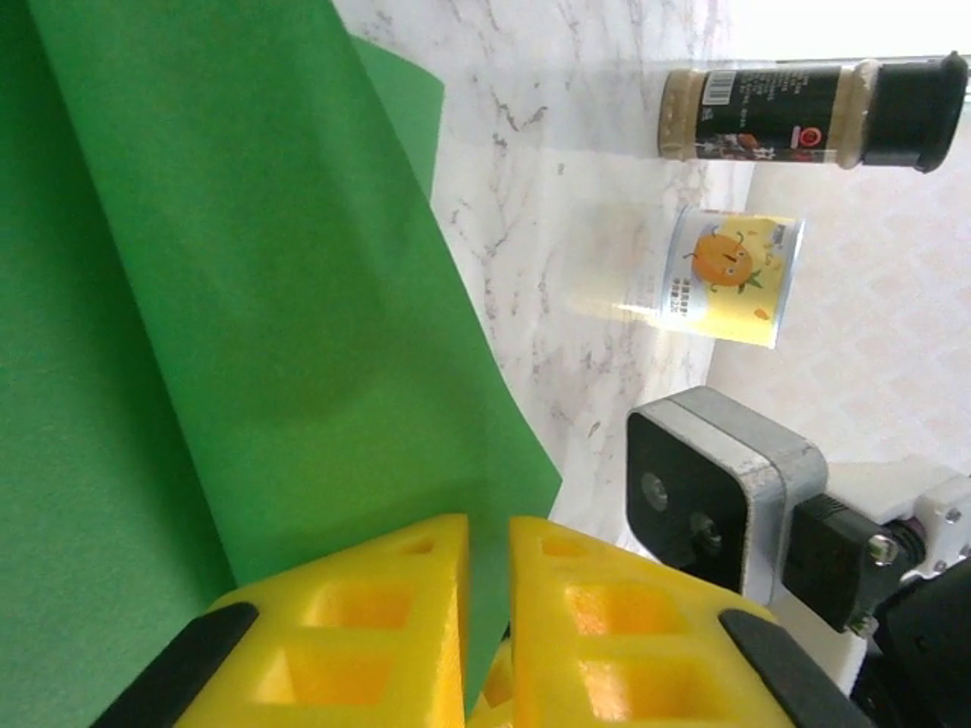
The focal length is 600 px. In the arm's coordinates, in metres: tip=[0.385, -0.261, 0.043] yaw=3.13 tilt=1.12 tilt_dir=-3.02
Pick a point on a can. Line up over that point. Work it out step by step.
Can: at (725, 281)
Going straight down, the gripper lands at: (333, 491)
Error right in the picture ≈ 0.265 m
Error up in the picture ≈ -0.018 m, after correcting for the viewing angle (in raw pixels, the point is above the landing spot)
Picture right, in the arm's axes = (cos(yaw), sin(yaw)) = (cos(3.13), sin(3.13)) = (-1.000, 0.012)
Picture up, in the arm's axes = (-sin(yaw), cos(yaw)) = (-0.012, -1.000)
Move = error right × picture right + error up × picture up = 0.265 × (-1.000, 0.012) + (-0.018) × (-0.012, -1.000) = (-0.265, 0.021) m
Goal = tip + move = (0.385, -0.261) + (-0.265, 0.021) = (0.120, -0.240) m
Length of the move = √((-0.265)² + 0.021²) = 0.266 m
Lined up already (within 0.02 m)? 0.266 ≥ 0.02, so no
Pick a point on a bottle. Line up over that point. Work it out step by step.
Bottle: at (871, 112)
Going straight down, the gripper lands at: (333, 491)
Error right in the picture ≈ 0.209 m
Error up in the picture ≈ 0.065 m
Picture right, in the arm's axes = (cos(yaw), sin(yaw)) = (cos(3.13), sin(3.13)) = (-1.000, 0.012)
Picture up, in the arm's axes = (-sin(yaw), cos(yaw)) = (-0.012, -1.000)
Move = error right × picture right + error up × picture up = 0.209 × (-1.000, 0.012) + 0.065 × (-0.012, -1.000) = (-0.210, -0.062) m
Goal = tip + move = (0.385, -0.261) + (-0.210, -0.062) = (0.175, -0.323) m
Length of the move = √((-0.210)² + (-0.062)²) = 0.219 m
Lined up already (within 0.02 m)? 0.219 ≥ 0.02, so no
